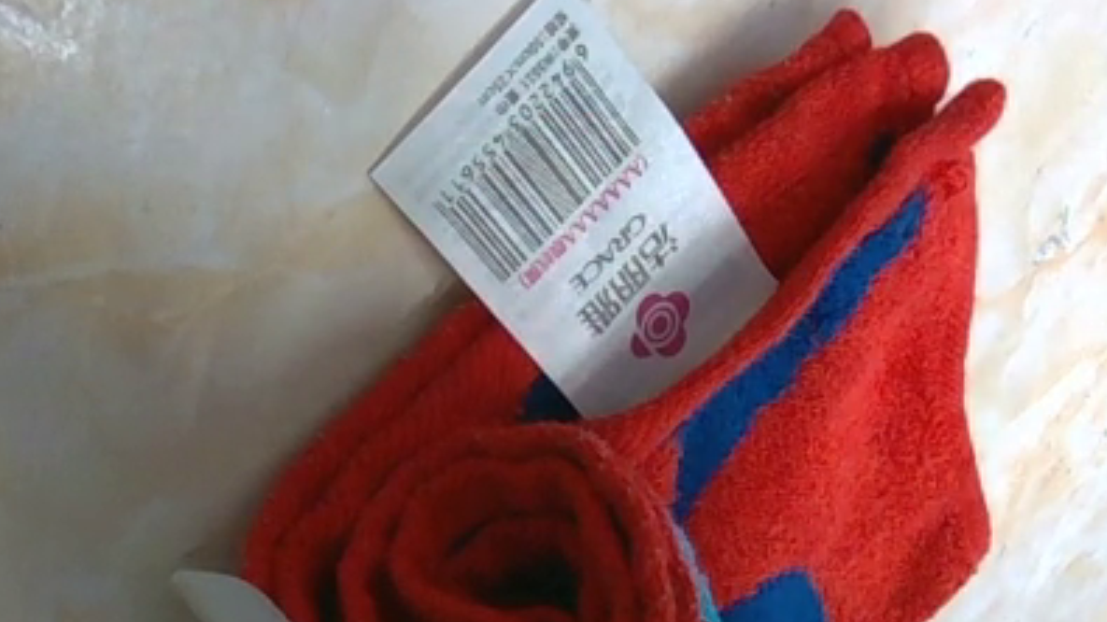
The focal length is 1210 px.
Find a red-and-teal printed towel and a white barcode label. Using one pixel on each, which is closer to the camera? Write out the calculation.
Red-and-teal printed towel: pixel (825, 438), depth ≈ 18.0 cm
White barcode label: pixel (573, 186), depth ≈ 14.2 cm
Depths: 14.2 < 18.0
Answer: white barcode label
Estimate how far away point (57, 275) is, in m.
0.110
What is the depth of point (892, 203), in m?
0.157
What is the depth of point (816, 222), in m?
0.159
